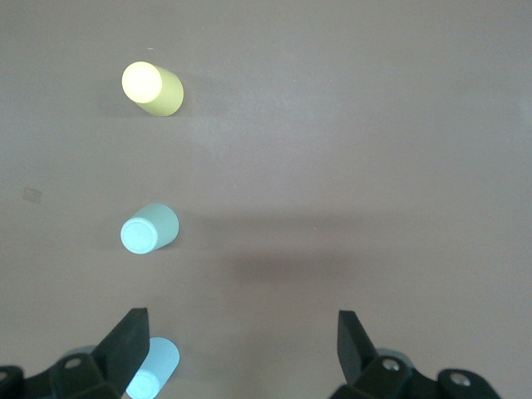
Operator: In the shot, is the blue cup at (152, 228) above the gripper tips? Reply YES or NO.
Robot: YES
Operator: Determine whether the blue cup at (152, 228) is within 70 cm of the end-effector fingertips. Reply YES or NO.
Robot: YES
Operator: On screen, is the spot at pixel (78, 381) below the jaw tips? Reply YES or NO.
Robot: YES
